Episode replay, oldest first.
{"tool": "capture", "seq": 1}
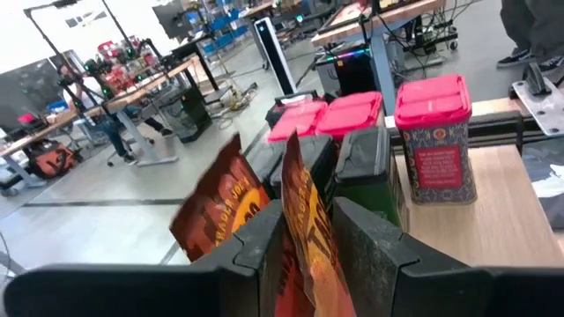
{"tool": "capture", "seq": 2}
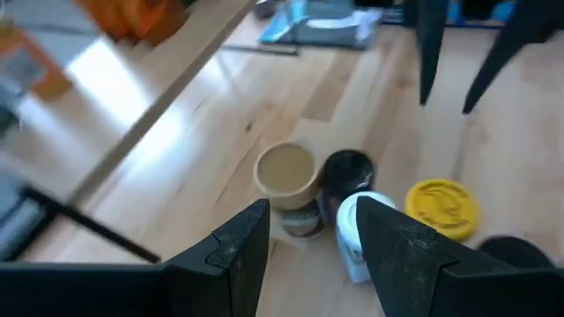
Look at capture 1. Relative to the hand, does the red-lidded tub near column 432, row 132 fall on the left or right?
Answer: right
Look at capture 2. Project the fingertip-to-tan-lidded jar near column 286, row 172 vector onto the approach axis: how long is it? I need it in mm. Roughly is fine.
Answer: 131
